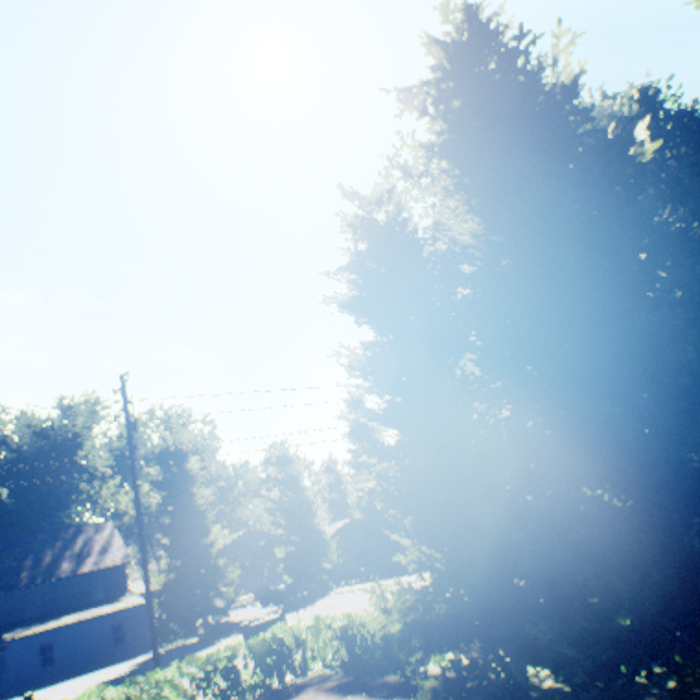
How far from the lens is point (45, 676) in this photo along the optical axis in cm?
4282

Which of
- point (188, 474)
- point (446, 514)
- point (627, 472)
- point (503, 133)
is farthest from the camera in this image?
point (188, 474)

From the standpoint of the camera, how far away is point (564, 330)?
31.9ft

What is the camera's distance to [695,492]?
935 centimetres

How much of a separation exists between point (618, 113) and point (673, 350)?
79.6ft

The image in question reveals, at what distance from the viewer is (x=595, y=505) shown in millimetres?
9761

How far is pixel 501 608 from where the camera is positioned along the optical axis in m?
11.6

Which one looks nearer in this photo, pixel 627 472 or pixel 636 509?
pixel 627 472

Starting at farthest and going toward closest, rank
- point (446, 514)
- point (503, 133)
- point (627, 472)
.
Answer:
point (446, 514) > point (503, 133) > point (627, 472)

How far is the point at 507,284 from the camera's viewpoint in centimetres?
1018

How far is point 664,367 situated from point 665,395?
1181 millimetres

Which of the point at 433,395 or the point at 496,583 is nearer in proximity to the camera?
the point at 496,583

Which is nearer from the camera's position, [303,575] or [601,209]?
[601,209]

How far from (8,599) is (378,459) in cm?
4697

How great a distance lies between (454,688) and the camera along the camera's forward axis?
11964 mm

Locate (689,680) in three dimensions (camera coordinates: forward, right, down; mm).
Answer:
(12266, 6555, 6325)

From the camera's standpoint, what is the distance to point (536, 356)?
408 inches

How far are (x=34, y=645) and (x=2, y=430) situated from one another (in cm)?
3083

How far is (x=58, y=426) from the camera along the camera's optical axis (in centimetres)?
7069

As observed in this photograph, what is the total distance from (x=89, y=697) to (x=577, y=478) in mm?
15944

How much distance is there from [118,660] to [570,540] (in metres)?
45.8

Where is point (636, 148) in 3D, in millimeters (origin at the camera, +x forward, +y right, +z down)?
(10372, 5050, -3605)

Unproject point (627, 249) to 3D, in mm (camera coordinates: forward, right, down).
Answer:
(9416, 4375, -1631)
